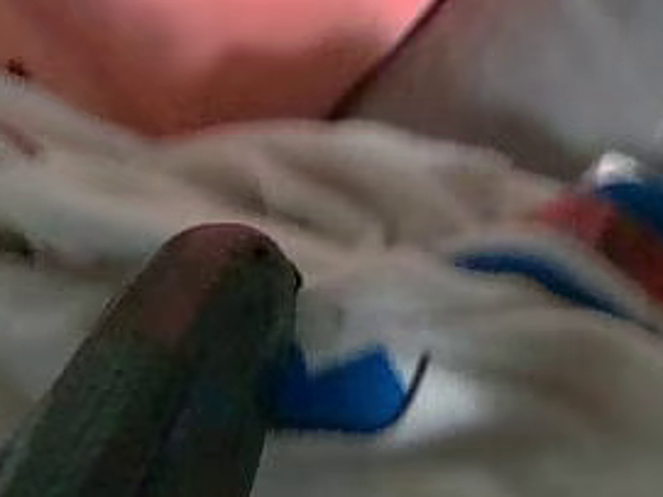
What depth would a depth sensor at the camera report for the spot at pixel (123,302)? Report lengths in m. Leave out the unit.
0.087
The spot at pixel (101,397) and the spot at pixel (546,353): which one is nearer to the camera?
spot at pixel (101,397)
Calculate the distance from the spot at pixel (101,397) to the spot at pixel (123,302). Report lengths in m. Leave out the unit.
0.015
